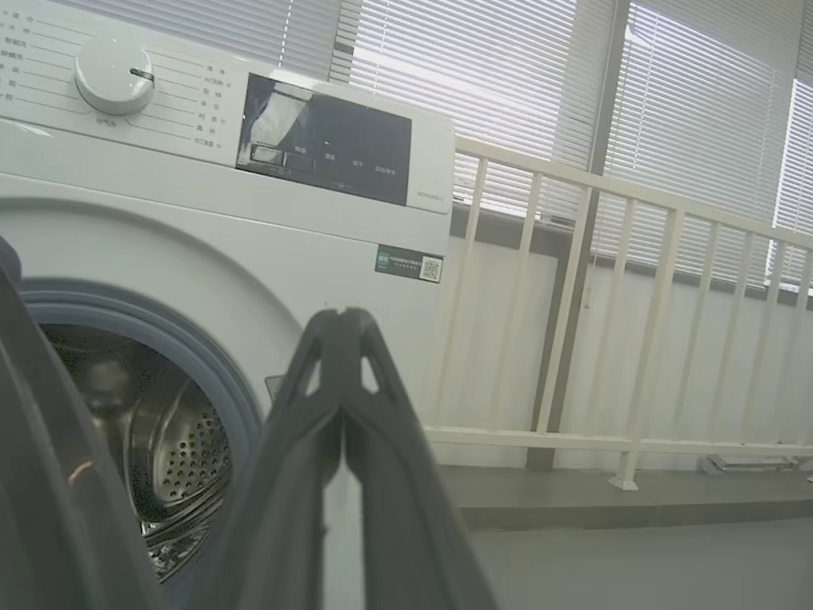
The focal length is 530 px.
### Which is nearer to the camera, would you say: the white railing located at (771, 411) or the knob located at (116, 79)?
knob

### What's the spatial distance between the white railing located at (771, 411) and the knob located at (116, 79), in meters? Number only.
1.851

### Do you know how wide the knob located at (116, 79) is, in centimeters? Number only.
5.6

